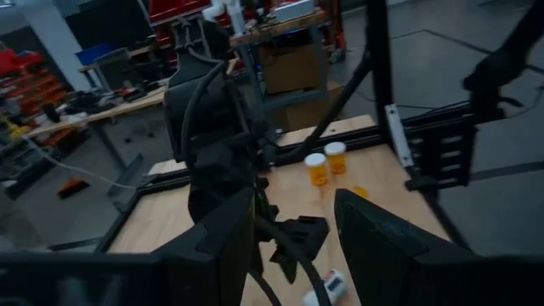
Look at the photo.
which one is more distant pixel (416, 53) or pixel (30, 133)

pixel (416, 53)

Camera distance of pixel (274, 208) in metres?

0.35m

What distance is pixel (469, 215) from the camera at in metres?

1.47m

